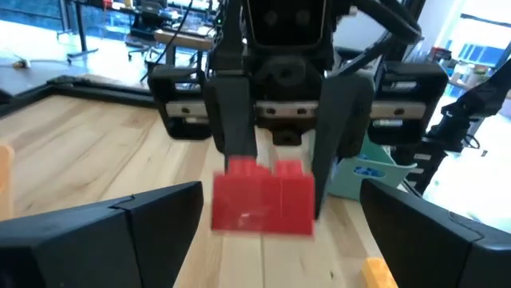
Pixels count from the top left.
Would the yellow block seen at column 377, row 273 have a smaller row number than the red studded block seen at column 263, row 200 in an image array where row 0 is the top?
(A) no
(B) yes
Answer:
(A) no
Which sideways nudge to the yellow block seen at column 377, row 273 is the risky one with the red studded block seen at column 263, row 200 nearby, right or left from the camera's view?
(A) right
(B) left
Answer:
(B) left
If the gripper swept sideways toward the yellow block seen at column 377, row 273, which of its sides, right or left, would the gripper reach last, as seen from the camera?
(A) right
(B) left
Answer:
(A) right
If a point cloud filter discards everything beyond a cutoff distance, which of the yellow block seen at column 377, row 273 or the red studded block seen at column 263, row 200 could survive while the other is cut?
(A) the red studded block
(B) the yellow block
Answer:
(A) the red studded block
